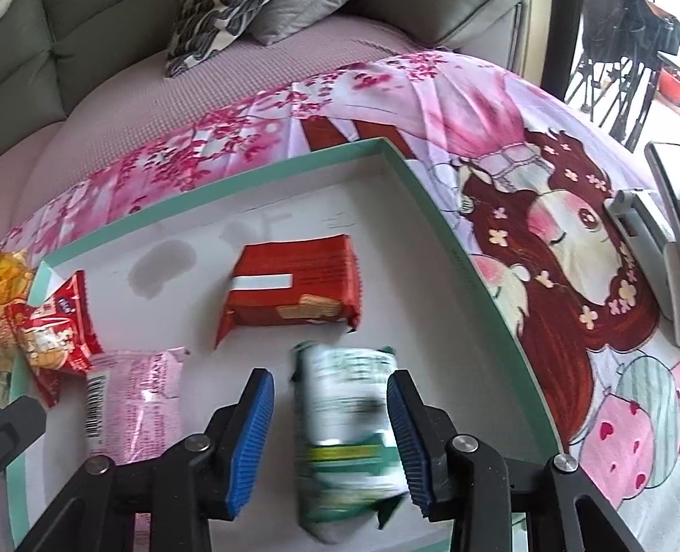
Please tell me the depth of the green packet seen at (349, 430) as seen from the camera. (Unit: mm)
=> That's 115 mm.
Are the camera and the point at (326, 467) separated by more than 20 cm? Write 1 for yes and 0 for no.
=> 0
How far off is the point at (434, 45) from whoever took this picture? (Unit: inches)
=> Approximately 16.9 in.
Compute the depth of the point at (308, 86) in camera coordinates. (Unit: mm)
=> 355 mm from the camera.
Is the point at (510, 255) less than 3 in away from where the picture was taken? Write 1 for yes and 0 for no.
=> 0
